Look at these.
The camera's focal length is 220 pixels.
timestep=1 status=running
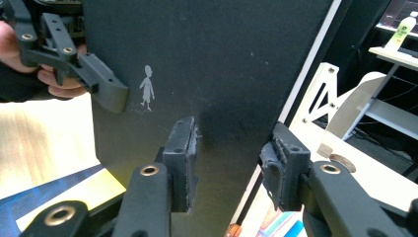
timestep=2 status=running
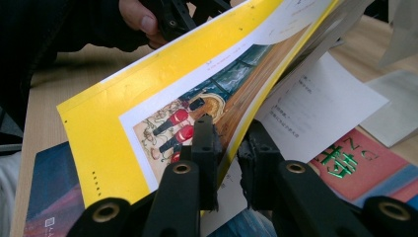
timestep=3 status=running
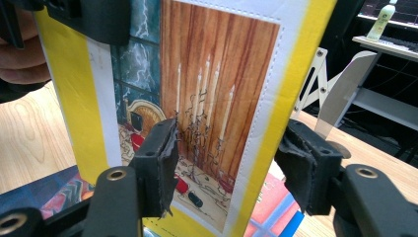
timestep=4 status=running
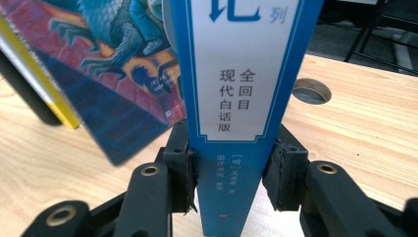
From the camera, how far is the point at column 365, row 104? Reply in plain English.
It's about 9.8in away.
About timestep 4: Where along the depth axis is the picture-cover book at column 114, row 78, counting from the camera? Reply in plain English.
Around 6.8in.
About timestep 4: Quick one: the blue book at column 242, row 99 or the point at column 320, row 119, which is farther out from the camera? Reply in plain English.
The point at column 320, row 119 lies farther out.
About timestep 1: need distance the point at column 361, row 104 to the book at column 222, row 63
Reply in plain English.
Estimated: 11.6in.
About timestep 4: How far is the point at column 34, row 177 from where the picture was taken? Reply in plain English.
Roughly 7.6in.
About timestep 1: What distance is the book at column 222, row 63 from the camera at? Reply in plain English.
Its depth is about 3.4in.
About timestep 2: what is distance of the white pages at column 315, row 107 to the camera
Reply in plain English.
Roughly 6.9in from the viewpoint.
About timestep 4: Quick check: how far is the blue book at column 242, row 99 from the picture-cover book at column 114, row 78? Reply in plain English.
Around 5.7in.
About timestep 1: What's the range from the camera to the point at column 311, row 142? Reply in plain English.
I'd estimate 17.3in.
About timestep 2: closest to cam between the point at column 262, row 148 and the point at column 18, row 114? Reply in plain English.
The point at column 262, row 148 is the nearer one.
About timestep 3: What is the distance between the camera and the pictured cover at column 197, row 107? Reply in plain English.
The depth is 3.6in.
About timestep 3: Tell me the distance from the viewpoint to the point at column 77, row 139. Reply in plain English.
The camera is 6.4in from the point at column 77, row 139.
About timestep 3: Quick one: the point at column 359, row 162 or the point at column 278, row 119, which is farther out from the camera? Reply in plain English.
That's the point at column 359, row 162.
